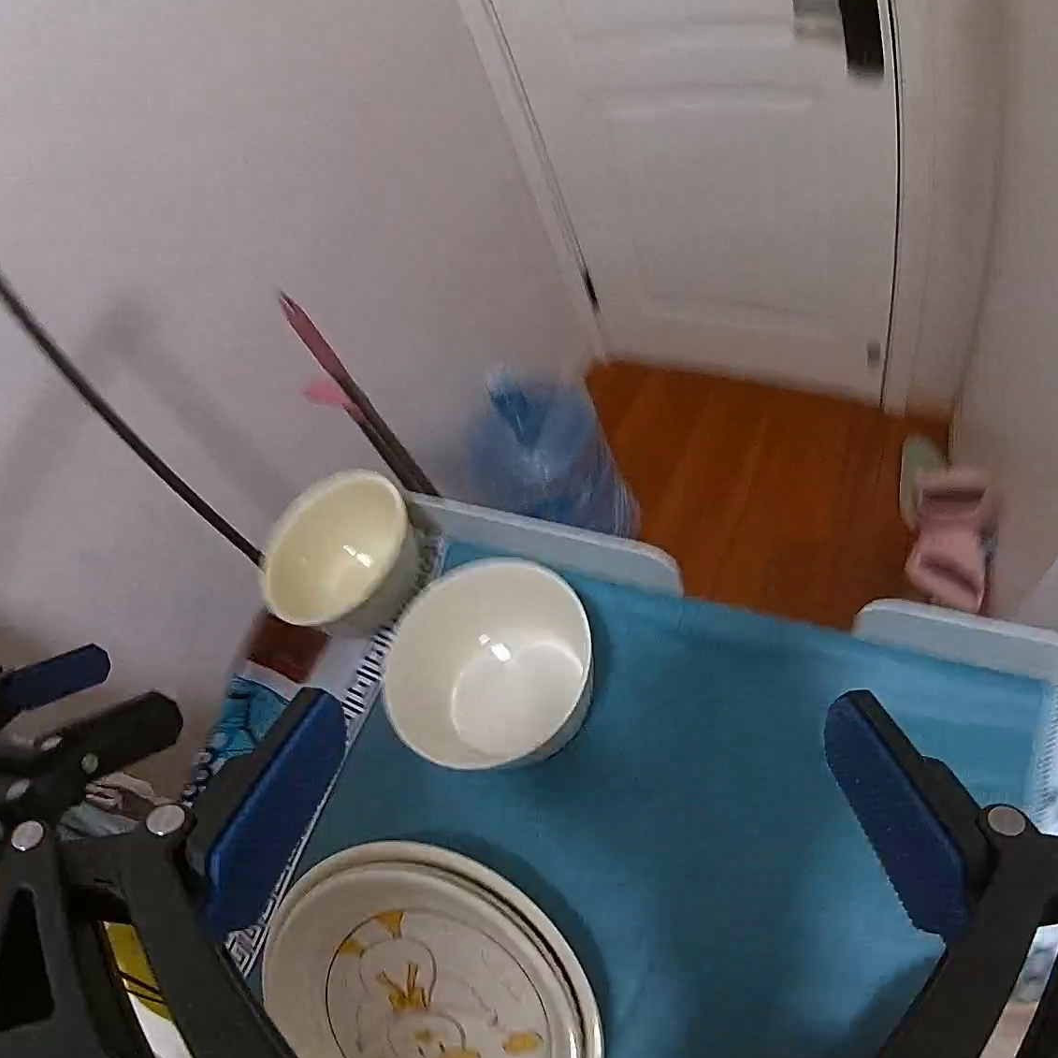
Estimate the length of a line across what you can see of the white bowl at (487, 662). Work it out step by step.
Real size ≈ 11.5 cm
Edge pixels: (385, 664), (591, 664)
Size in the image = 591 - 385 = 206 px
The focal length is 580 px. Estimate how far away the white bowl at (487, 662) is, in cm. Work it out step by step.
Depth = focal length × real size / size in the image = 580 × 11.5 / 206 = 32.4 cm
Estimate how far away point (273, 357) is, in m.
0.756
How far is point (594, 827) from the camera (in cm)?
26.7
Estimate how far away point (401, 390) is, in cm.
101.6
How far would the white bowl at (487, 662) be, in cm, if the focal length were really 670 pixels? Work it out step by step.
Depth = focal length × real size / size in the image = 670 × 11.5 / 206 = 37.4 cm
